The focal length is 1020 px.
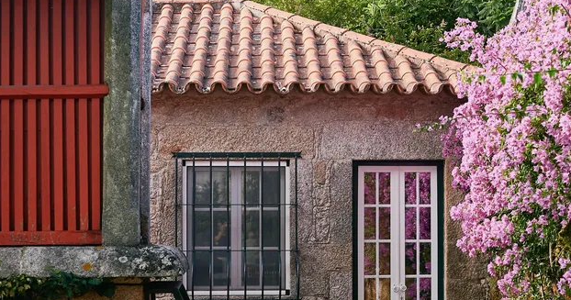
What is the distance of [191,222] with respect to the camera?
32.7ft

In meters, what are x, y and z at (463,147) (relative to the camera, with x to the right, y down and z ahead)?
(1.60, -0.03, 9.10)

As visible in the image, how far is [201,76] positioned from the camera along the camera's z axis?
969 centimetres

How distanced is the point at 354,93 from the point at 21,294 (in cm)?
439

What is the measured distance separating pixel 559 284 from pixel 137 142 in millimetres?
2924

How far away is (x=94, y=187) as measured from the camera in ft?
21.3

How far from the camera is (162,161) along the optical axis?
9854 mm

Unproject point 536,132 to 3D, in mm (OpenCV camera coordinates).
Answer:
(1650, -115, 6610)

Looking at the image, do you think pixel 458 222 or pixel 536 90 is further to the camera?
pixel 458 222

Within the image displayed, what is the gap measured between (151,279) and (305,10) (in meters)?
10.4

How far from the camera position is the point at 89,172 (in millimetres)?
6477

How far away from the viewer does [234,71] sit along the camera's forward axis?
999 centimetres

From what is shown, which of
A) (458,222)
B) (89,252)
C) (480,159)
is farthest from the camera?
(458,222)

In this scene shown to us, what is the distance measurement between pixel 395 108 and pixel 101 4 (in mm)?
4033

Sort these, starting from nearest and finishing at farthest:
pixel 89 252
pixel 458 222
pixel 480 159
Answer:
pixel 89 252 < pixel 480 159 < pixel 458 222

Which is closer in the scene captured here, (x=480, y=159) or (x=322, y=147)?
(x=480, y=159)

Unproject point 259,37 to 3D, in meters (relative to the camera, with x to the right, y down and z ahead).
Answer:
(-0.28, -1.23, 11.15)

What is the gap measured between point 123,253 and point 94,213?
373 mm

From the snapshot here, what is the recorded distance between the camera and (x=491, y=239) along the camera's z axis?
24.4ft

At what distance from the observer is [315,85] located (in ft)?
31.1

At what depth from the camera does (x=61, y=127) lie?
6.50 m

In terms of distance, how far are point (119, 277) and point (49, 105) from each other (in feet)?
3.90

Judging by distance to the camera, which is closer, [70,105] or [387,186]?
[70,105]
